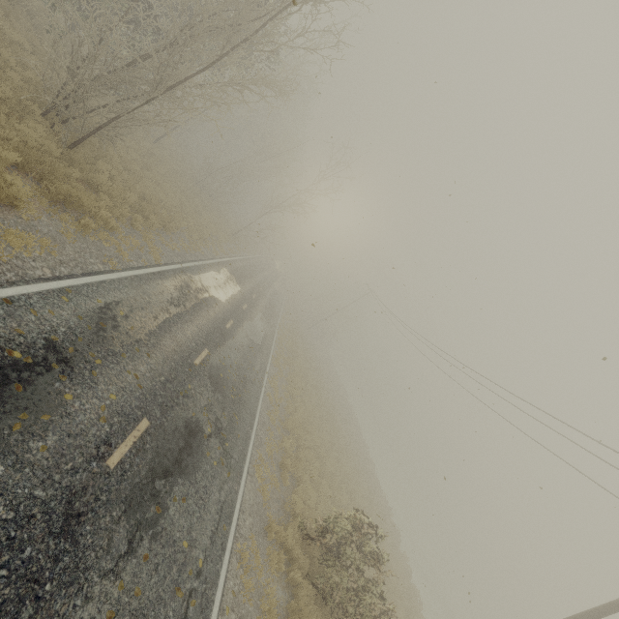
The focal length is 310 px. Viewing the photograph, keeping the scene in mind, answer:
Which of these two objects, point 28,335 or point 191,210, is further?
point 191,210

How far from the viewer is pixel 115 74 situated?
10359mm

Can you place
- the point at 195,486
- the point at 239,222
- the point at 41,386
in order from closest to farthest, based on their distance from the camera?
the point at 41,386 → the point at 195,486 → the point at 239,222

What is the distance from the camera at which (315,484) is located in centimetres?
1512

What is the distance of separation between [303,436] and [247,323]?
7394 mm

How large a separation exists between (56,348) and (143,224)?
353 inches

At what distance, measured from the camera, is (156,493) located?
621cm

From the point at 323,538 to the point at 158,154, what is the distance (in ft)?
81.9

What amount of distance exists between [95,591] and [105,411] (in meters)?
2.85

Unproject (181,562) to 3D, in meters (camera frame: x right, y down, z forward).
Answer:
(-2.46, 4.85, 5.94)

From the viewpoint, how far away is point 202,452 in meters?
8.31

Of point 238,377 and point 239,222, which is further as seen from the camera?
point 239,222

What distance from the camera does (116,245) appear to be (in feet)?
34.4

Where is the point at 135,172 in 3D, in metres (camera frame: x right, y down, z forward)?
(-8.98, -7.08, 16.02)

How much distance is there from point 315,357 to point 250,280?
1705cm

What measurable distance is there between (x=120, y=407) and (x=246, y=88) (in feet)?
42.0

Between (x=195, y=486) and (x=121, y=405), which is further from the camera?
(x=195, y=486)

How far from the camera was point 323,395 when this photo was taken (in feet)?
94.5

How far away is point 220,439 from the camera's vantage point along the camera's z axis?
9.45 m

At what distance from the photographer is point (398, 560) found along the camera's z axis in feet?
71.9

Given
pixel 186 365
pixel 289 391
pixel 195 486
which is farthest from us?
pixel 289 391
